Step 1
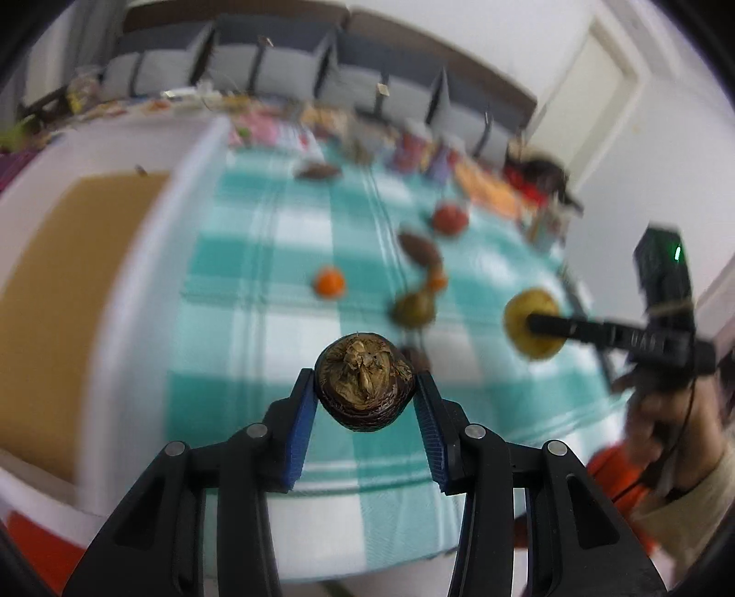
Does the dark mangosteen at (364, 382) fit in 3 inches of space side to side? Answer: Yes
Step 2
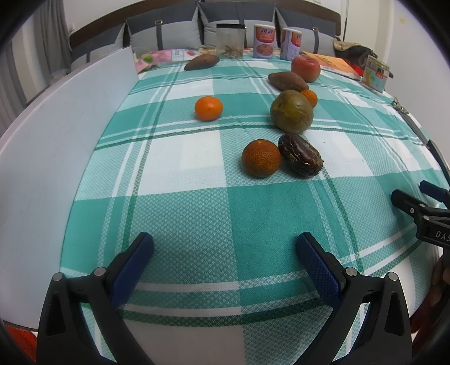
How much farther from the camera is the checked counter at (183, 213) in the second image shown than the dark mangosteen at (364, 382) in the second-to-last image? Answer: 1.1 inches
